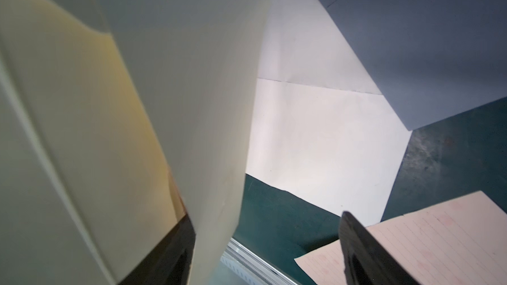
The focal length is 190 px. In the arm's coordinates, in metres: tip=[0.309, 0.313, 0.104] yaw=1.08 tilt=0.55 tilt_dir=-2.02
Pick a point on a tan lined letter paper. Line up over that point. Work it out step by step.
Tan lined letter paper: at (447, 242)
Where the gripper would land: (321, 134)
Offset right in the picture ≈ 0.105 m
Offset up in the picture ≈ -0.059 m
Picture right, in the arm's axes = (cos(yaw), sin(yaw)) = (cos(1.08), sin(1.08)) = (0.471, 0.882)
Picture up, in the arm's axes = (-sin(yaw), cos(yaw)) = (-0.882, 0.471)
Move = offset right · picture right + offset up · picture up = 0.105 · (0.471, 0.882) + (-0.059) · (-0.882, 0.471) = (0.101, 0.065) m
Goal = tip + move = (0.309, 0.313) + (0.101, 0.065) = (0.410, 0.378) m
Distance to move = √(0.101² + 0.065²) = 0.120 m
Lined up before moving (within 0.02 m)? 0.120 ≥ 0.02, so no
